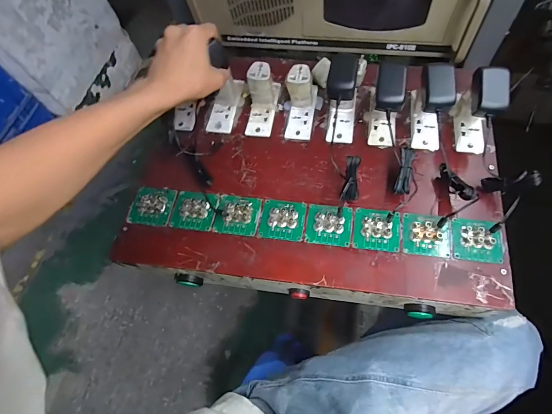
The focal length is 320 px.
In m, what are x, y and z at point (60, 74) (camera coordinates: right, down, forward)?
(-0.808, -0.505, 1.308)

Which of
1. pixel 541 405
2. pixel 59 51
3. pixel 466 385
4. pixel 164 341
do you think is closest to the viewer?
pixel 466 385

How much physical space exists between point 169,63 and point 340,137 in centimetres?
27.5

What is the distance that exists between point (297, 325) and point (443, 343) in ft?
2.268

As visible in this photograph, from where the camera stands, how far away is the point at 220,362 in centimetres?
109.6

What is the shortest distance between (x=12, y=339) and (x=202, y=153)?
325 millimetres

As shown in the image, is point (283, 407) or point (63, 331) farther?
point (63, 331)

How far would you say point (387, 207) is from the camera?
47.1cm

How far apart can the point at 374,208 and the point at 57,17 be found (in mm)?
1396

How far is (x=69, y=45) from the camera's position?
1.310 m

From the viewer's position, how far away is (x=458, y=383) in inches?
16.48

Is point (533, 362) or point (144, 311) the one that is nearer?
point (533, 362)

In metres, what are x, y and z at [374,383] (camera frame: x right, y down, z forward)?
(0.136, 0.240, 0.434)

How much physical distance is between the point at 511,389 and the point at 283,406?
31.4cm

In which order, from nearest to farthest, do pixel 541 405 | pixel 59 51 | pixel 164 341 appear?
pixel 541 405, pixel 164 341, pixel 59 51

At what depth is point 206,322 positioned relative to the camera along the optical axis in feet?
3.759

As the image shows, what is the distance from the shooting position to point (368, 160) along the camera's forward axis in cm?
51.4

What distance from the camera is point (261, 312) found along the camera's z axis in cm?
110.1

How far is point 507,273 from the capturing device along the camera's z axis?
1.335ft

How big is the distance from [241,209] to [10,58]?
1.159 m

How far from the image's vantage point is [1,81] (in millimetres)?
1181

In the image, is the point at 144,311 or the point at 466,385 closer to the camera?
the point at 466,385

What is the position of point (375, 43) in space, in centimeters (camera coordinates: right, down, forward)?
(18.6, -30.2, 57.6)
